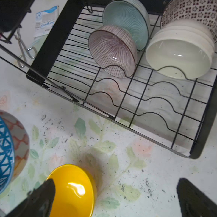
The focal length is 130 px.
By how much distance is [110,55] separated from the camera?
1.025 ft

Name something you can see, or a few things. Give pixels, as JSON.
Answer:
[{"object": "black wire dish rack", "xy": [212, 111]}]

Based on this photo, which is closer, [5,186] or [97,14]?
[5,186]

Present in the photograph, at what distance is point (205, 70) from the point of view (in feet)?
0.69

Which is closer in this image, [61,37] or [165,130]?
[165,130]

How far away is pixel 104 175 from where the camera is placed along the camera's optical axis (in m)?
0.28

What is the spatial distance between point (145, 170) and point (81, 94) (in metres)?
0.24

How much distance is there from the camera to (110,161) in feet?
0.92

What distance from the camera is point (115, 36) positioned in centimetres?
22.1

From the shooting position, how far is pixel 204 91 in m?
0.26

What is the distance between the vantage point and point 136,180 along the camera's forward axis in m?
0.25

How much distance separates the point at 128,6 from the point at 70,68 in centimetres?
21.6

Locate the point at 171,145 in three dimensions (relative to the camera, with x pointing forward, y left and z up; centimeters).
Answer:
(25.0, -13.1, -7.3)

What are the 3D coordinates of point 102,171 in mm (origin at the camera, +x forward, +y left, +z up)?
(279, 14, -134)

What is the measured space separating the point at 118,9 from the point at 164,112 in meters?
0.23

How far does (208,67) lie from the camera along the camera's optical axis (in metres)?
0.20

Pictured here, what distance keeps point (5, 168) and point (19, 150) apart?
0.234ft

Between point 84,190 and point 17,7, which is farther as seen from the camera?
point 84,190
